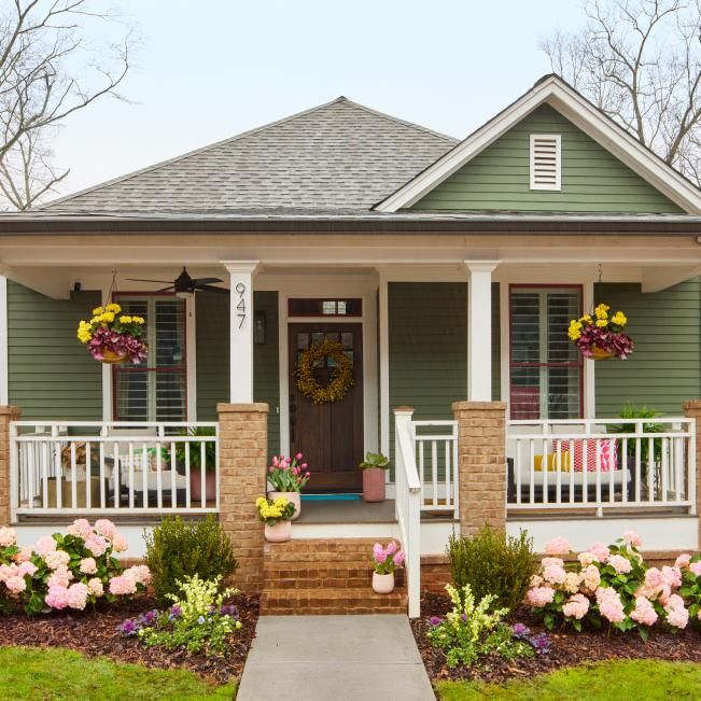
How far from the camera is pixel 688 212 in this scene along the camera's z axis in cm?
907

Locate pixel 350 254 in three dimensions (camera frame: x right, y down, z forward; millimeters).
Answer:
(0, -908, 7281)

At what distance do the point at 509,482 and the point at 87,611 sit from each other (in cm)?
414

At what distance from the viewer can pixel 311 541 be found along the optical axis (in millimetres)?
7000

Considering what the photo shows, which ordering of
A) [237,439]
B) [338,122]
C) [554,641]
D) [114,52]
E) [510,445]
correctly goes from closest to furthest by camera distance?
[554,641], [237,439], [510,445], [338,122], [114,52]

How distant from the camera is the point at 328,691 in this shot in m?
4.96

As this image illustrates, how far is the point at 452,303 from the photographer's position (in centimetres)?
922

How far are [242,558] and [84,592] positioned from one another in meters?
1.48

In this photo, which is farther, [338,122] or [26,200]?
[26,200]

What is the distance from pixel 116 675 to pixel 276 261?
384 cm

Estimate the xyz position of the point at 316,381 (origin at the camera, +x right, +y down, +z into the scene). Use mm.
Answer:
(-422, 383, 9414)

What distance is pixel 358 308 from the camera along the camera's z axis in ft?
31.2

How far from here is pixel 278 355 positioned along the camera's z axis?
9.36 meters

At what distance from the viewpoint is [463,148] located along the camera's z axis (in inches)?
341

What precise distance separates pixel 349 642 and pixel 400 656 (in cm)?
46

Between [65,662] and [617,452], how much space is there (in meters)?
5.82

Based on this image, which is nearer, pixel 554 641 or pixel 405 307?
pixel 554 641

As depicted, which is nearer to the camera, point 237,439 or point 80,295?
point 237,439

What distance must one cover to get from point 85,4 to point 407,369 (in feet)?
48.9

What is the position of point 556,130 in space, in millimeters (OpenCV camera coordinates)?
(2403, -2567, 8977)

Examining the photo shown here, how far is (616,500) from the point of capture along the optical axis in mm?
7871

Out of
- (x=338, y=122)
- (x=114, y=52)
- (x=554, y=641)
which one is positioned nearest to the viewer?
(x=554, y=641)

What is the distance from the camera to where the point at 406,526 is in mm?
6684
